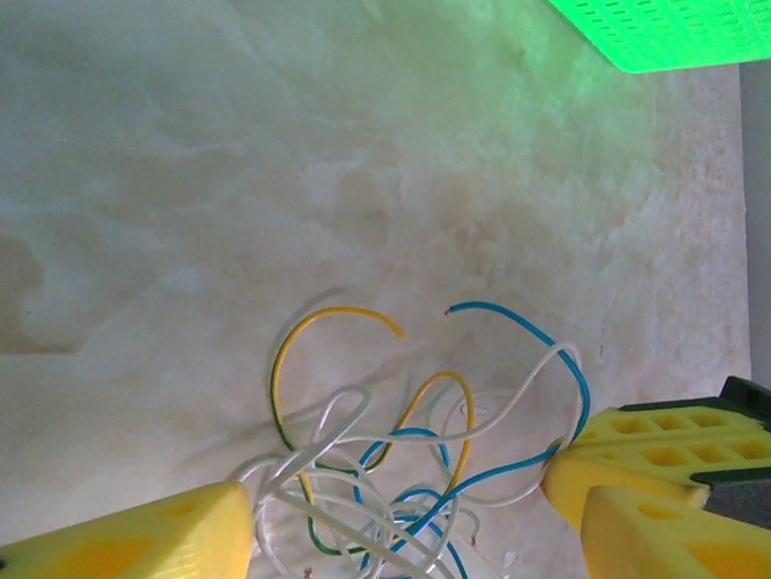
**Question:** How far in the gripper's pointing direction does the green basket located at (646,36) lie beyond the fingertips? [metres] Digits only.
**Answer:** 0.206

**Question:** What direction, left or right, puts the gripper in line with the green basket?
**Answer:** right

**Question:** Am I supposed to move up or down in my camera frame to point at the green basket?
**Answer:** up

